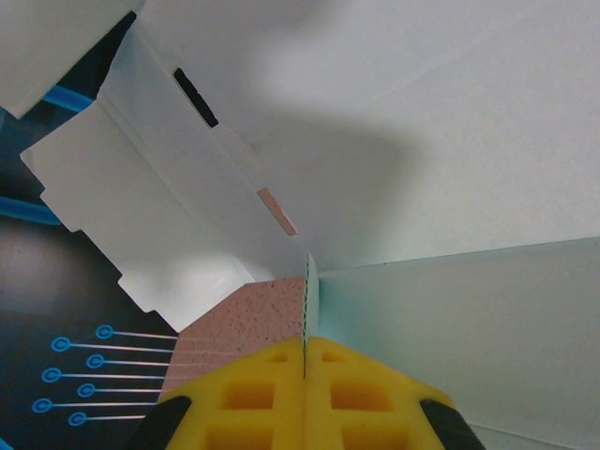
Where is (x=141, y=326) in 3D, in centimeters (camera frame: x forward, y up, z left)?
(43.6, -12.3, 19.1)

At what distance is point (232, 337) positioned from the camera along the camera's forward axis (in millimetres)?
347

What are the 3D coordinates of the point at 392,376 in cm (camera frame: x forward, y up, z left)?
(7.0, -2.9, -1.8)

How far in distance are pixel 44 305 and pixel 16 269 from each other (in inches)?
1.84

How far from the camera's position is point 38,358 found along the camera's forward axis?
15.30 inches

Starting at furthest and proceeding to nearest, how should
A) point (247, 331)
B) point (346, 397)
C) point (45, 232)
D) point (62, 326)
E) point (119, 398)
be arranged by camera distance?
1. point (119, 398)
2. point (62, 326)
3. point (45, 232)
4. point (247, 331)
5. point (346, 397)

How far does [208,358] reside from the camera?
14.87 inches

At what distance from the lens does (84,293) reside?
15.63 inches

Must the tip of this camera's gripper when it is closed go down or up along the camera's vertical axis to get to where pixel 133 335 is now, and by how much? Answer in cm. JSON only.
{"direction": "down", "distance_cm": 9.8}

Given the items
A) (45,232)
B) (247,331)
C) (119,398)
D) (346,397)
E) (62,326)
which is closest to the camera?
(346,397)

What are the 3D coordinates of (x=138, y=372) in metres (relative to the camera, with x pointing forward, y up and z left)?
(0.448, -0.183, 0.200)

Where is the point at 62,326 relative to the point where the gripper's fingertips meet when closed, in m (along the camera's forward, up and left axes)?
(0.300, -0.077, 0.260)

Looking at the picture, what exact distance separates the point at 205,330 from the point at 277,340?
0.14 meters

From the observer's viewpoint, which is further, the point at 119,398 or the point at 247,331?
the point at 119,398

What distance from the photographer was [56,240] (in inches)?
14.64

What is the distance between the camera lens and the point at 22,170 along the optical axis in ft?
1.13

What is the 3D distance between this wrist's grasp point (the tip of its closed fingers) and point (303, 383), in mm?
26

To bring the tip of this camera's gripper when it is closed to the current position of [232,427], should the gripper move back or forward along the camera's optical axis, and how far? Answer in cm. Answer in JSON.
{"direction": "back", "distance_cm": 3.5}

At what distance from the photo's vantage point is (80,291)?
0.39 m

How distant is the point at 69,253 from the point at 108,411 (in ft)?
0.67

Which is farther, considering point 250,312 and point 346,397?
point 250,312

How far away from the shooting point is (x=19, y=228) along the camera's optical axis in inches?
13.90

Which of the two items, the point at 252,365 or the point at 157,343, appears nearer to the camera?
the point at 252,365

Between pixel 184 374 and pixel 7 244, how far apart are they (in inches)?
8.90

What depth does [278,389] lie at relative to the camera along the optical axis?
2.63 inches

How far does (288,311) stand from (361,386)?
0.723 ft

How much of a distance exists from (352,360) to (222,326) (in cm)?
31.5
